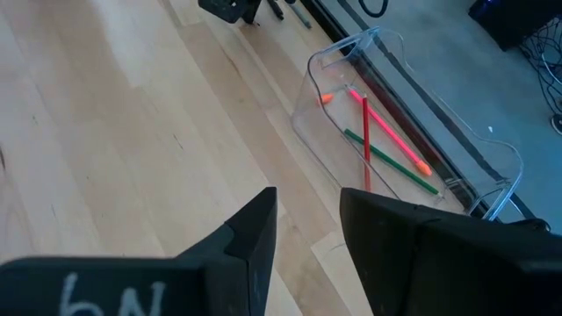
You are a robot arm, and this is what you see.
Measured horizontally, which side edge of the photo is a longer distance from the green stick at (389, 161): left or right?
Answer: left
If the camera wanted to lean toward the green stick at (389, 161), which way would it lean, left or right?
Answer: right
